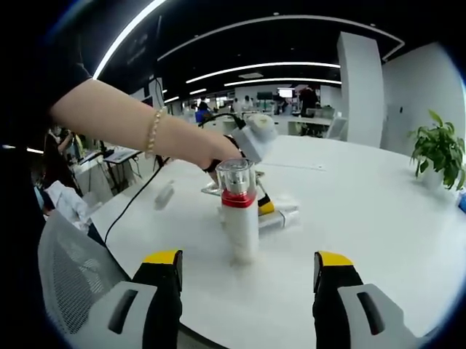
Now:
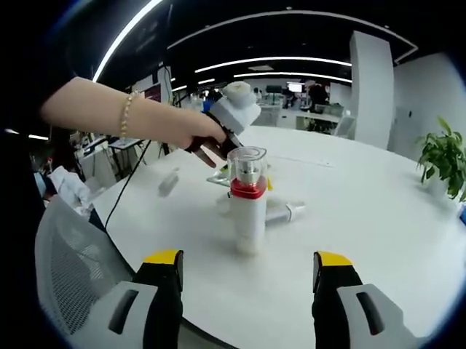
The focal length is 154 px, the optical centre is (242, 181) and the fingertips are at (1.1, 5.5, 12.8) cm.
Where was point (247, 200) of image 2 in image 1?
[237, 209]
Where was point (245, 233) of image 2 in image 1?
[239, 241]
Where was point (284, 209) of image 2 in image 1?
[278, 215]
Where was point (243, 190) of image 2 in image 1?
[233, 199]
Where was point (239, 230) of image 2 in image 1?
[232, 238]
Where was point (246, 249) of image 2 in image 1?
[241, 257]
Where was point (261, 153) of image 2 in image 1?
[249, 163]
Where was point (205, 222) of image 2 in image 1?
[201, 232]
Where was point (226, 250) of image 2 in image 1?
[223, 258]
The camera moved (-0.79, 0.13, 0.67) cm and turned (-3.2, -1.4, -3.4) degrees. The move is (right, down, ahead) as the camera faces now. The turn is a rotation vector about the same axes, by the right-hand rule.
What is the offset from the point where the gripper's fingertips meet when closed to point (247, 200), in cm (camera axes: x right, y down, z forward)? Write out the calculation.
Match in image 1: (237, 209)
Lens distortion: small
With the camera's turn undone = (237, 209) rotated by (3.2, 1.4, 3.4) degrees = (239, 200)
Disparity in x = 239 - 247 = -8 px, too small to triangulate
Estimated depth ~ 17.1 cm
Right of the camera = (x - centre x) * depth / focal length = (247 - 242) * 17.1 / 154 = 0.6 cm
Down from the camera = (y - centre y) * depth / focal length = (200 - 181) * 17.1 / 154 = 2.1 cm
Offset = (right, down, depth) - fingertips = (0.6, 2.1, 17.1) - (1.1, 5.5, 12.8) = (-0.5, -3.4, 4.3) cm
Is that point where the fingertips would close? no
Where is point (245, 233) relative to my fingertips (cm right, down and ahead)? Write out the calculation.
Match in image 1: (239, 241)
Lens distortion: small
With the camera's turn undone = (239, 241) rotated by (3.2, 1.4, 3.4) degrees = (240, 231)
Disparity in x = 240 - 245 = -5 px, too small to triangulate
Estimated depth ~ 20.0 cm
Right of the camera ~ 0.4 cm
Down from the camera ~ 7.0 cm
Offset = (right, down, depth) - fingertips = (0.4, 7.0, 20.0) - (1.1, 5.5, 12.8) = (-0.7, 1.5, 7.2) cm
Is that point where the fingertips would close? no
